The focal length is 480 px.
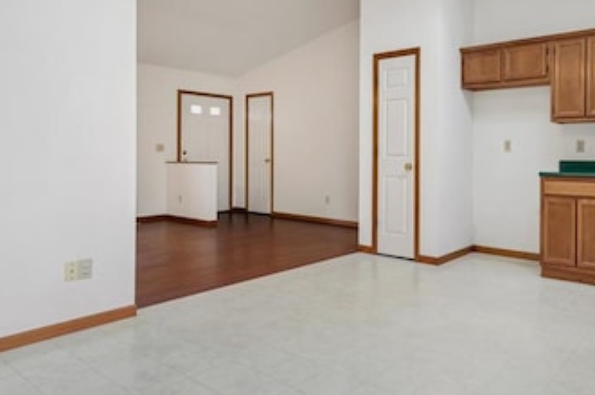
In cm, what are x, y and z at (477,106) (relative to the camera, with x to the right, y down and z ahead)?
(194, -98, 486)

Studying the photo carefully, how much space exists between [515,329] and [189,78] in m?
6.79

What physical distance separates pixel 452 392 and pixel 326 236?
13.9 ft

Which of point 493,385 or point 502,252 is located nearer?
point 493,385

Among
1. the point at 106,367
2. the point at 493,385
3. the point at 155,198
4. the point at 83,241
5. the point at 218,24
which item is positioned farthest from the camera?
the point at 155,198

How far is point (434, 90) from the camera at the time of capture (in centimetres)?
443

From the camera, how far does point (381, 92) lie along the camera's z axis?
4.90 m

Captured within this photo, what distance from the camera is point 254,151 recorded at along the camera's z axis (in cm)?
861

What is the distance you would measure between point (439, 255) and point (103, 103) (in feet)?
10.2

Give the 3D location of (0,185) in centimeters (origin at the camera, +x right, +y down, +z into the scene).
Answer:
(-153, -8, 295)

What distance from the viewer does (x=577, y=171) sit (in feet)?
13.4

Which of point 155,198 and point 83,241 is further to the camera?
point 155,198

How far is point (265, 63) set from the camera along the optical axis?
820 cm

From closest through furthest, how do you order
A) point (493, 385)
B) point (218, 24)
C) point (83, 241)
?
1. point (493, 385)
2. point (83, 241)
3. point (218, 24)

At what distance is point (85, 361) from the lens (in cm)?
281

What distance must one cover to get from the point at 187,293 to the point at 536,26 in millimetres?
3945

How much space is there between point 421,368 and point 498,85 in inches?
122

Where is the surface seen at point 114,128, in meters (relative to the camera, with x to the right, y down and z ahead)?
(-1.10, -0.45, 3.30)

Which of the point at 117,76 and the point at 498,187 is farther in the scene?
the point at 498,187

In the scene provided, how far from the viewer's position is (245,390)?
92.7 inches

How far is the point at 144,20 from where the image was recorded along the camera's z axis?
648cm

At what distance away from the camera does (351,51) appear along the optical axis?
689cm

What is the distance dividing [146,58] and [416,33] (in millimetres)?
4579
